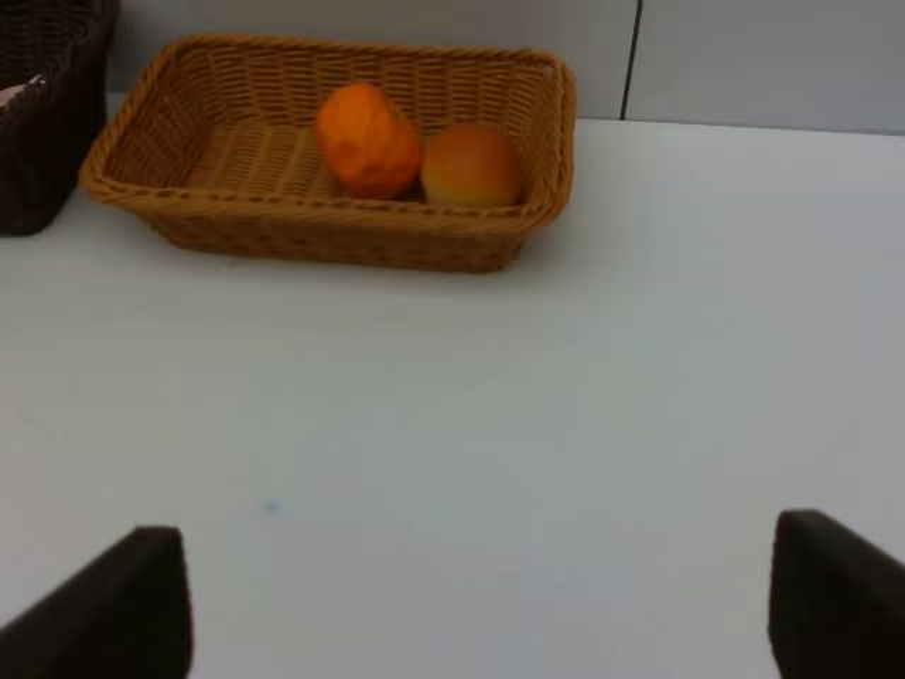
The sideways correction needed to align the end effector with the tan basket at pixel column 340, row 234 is 6.5 cm to the left.
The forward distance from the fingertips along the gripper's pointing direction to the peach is 39.4 cm.
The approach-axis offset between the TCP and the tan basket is 36.8 cm.
